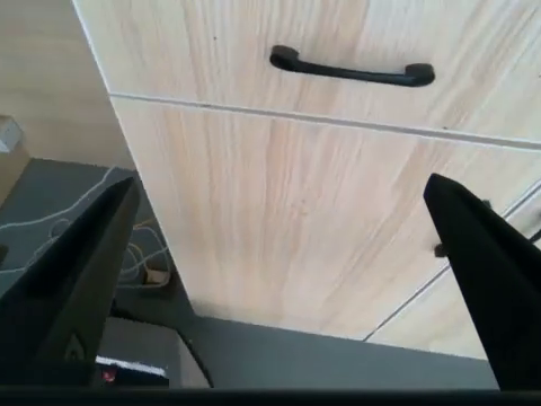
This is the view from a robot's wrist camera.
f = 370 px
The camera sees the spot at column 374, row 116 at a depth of 0.352 meters.
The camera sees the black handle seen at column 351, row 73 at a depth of 0.295 meters.
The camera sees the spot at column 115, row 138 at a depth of 1.172 meters.
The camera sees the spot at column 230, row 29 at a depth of 0.284 meters.
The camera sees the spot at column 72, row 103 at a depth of 1.056 meters.
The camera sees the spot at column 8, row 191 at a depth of 1.220 meters.
